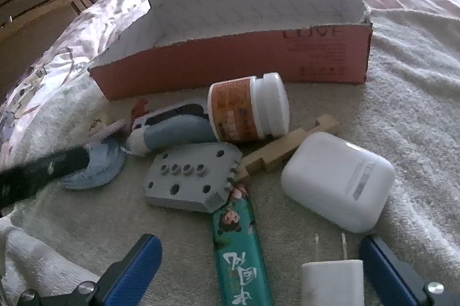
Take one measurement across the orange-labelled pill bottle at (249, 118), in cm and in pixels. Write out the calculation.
Physical size: about 3.8 cm
Opposite edges: (243, 77), (253, 141)
Size in the image = sqrt((253 - 243)^2 + (141 - 77)^2) = 65 px
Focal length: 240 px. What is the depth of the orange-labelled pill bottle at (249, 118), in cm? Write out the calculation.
Depth = focal length * physical size / size in the image = 240 * 3.8 / 65 = 14.0 cm
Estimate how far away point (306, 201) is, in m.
0.12
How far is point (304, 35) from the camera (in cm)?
14.8
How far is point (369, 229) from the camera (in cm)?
10.9
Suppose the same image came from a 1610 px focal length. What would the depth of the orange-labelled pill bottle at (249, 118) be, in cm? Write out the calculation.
Depth = focal length * physical size / size in the image = 1610 * 3.8 / 65 = 94.1 cm
